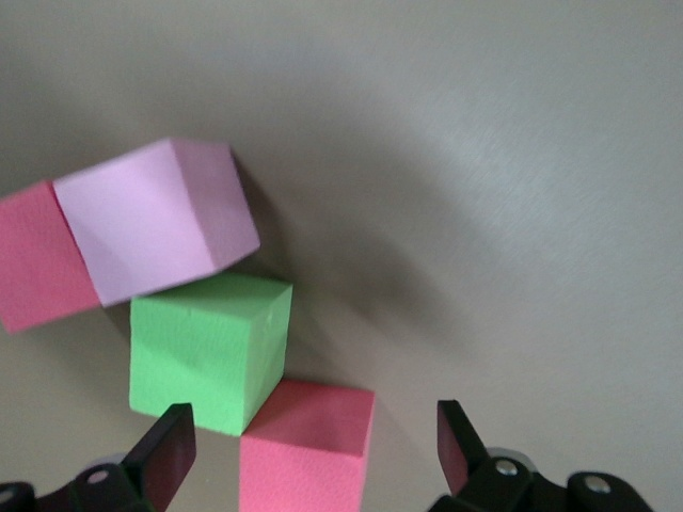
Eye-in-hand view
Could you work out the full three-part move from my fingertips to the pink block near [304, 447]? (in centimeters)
left 0.7, down 3.2 and forward 2.5
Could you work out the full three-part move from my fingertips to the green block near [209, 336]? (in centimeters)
left 5.0, up 2.1 and forward 2.6
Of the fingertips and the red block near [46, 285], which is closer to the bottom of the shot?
the fingertips
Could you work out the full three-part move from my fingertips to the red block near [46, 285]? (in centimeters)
left 13.2, up 4.2 and forward 4.0
